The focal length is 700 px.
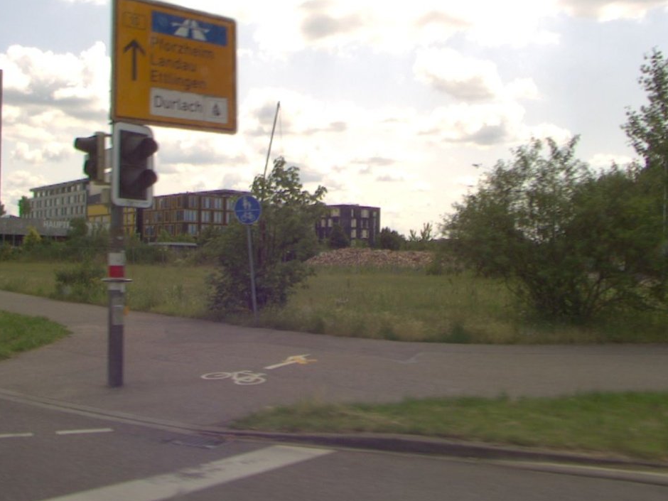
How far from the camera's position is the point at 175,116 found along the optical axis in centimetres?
874

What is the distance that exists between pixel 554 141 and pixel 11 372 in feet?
37.8

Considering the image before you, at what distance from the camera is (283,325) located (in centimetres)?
1431

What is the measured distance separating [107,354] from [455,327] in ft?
21.1

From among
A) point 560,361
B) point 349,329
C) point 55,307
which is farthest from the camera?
point 55,307

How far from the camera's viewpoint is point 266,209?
15.6 meters

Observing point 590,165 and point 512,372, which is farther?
point 590,165

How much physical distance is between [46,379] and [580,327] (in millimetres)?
10535

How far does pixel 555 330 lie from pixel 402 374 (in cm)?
539

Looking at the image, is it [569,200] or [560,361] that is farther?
[569,200]

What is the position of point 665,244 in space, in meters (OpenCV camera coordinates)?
(6.20, -0.12, 13.64)

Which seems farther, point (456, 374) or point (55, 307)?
point (55, 307)

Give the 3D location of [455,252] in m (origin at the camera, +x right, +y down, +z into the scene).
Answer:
(2.48, 0.04, 14.57)

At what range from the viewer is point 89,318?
1605 centimetres

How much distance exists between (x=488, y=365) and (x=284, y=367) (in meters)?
3.16

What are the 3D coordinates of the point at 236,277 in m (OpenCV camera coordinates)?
(-2.29, 0.61, 16.15)

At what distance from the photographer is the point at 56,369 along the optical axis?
9.58 meters

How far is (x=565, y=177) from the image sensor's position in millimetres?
15713

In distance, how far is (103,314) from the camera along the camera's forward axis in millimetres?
17090

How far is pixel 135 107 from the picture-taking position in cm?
840

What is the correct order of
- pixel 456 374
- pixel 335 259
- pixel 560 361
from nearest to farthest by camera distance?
pixel 456 374 → pixel 560 361 → pixel 335 259

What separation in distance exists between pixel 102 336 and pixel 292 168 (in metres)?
6.32

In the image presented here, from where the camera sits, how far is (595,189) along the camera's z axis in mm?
14030
